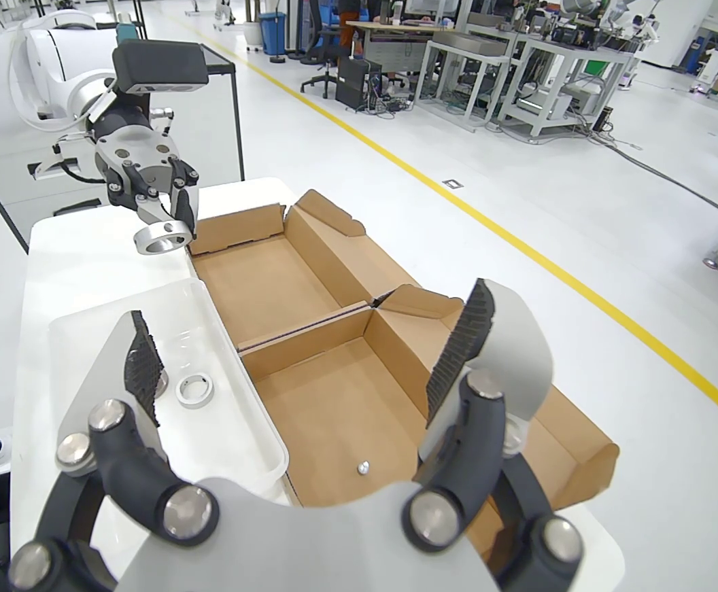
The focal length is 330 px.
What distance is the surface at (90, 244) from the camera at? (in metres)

0.603 m.

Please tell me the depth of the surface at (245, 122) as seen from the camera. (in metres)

2.955 m.

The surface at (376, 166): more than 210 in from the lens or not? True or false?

False.

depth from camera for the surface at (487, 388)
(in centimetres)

8.4 cm.

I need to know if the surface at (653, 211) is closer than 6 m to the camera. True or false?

True.

